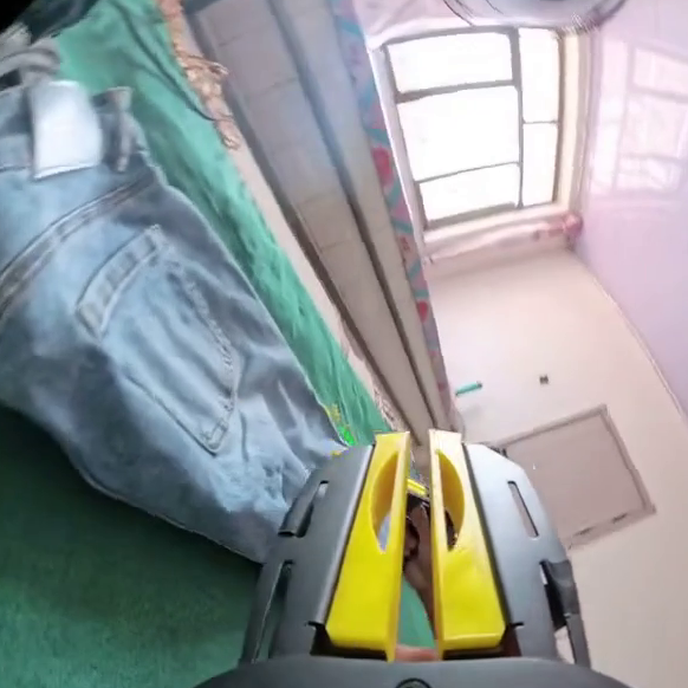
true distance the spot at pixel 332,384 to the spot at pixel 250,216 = 0.5 meters
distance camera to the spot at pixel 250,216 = 0.7 meters
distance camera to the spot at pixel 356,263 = 2.0 meters
